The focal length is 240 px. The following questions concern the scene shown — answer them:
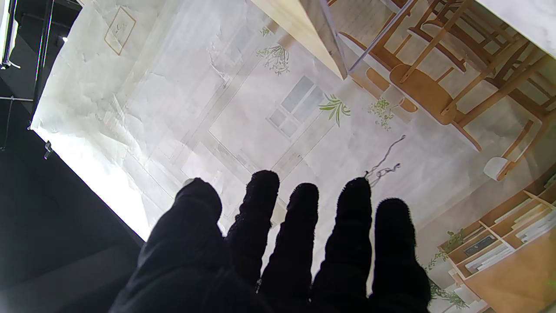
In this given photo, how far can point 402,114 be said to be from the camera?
1.843ft

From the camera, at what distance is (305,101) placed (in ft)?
2.035

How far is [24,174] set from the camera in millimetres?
2869

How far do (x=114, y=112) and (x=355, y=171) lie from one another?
2.713ft

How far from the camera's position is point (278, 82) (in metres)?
0.635

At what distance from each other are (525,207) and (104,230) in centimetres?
349.1

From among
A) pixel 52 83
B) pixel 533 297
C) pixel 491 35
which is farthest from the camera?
pixel 52 83

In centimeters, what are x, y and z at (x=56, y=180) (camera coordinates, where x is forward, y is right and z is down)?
(286.0, -264.3, 17.3)

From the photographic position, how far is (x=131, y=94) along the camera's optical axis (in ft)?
2.617

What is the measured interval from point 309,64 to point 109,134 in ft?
2.440

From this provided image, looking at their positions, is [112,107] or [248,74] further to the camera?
[112,107]

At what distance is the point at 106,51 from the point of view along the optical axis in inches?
32.05

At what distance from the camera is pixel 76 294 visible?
2.330 meters

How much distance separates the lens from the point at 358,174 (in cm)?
60.3

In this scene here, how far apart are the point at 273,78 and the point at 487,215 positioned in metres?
0.621

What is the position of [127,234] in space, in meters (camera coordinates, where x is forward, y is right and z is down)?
(2.809, -1.730, 0.809)

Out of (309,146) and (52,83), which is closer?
(309,146)

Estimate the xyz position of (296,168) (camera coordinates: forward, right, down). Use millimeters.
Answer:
(646, 64, 7)

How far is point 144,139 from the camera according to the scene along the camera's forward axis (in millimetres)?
797

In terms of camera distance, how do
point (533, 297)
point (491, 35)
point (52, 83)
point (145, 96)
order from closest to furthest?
point (491, 35) < point (533, 297) < point (145, 96) < point (52, 83)

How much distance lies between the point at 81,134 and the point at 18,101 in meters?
3.133

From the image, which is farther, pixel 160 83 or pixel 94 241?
pixel 94 241

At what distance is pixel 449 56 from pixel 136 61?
88.4 cm
